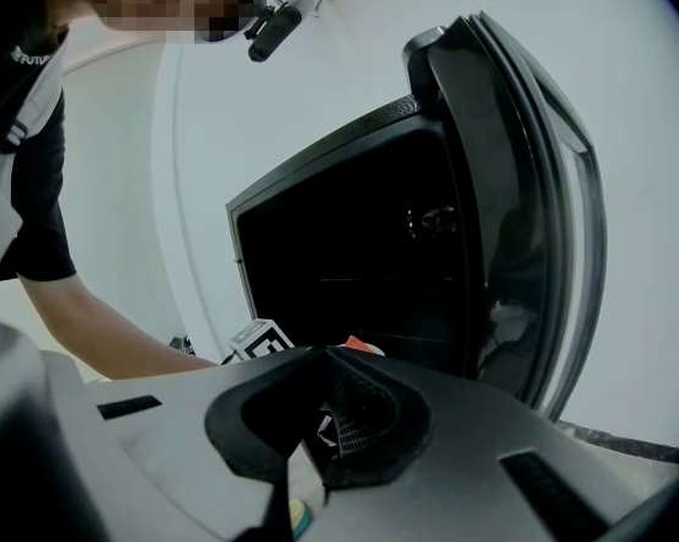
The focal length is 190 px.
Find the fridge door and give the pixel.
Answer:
(520,194)

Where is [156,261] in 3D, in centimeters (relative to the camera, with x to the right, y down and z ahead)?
(-84.3, -3.2, 63.4)

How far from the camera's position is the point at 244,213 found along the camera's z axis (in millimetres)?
276

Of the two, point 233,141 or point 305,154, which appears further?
point 233,141

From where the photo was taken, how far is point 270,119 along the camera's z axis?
0.638 metres

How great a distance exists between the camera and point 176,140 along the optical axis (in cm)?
49.1

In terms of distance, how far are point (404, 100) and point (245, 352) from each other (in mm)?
323

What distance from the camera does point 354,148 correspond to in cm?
14.5

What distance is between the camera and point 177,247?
0.547 m

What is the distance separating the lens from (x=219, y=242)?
62.4 cm

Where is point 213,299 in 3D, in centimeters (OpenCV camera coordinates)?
(-48.4, 11.6, 62.6)

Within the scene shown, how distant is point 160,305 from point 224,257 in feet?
1.425

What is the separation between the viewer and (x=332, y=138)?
15.1 centimetres

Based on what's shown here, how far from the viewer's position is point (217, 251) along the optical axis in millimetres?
622

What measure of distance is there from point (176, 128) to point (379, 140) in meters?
0.929

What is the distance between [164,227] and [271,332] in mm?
658

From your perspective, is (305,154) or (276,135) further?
(276,135)
